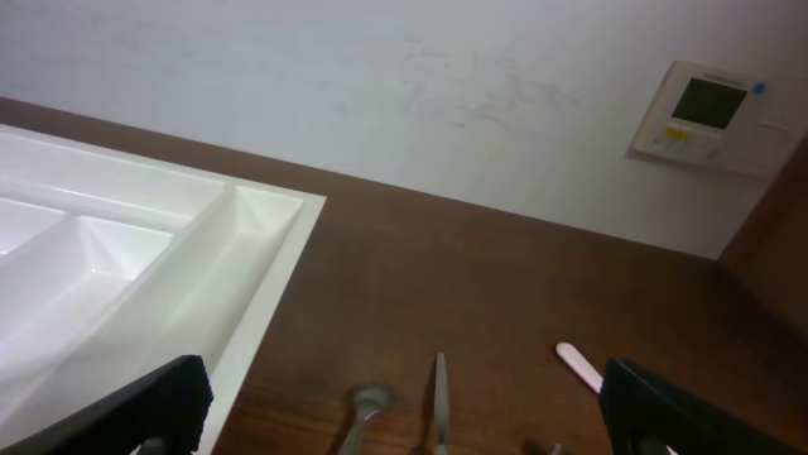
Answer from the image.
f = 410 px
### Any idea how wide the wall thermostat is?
Around 13.0 cm

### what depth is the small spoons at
Around 28.2 cm

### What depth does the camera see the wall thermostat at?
Around 55.6 cm

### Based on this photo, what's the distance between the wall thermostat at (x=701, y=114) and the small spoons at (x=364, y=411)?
Around 58.8 cm

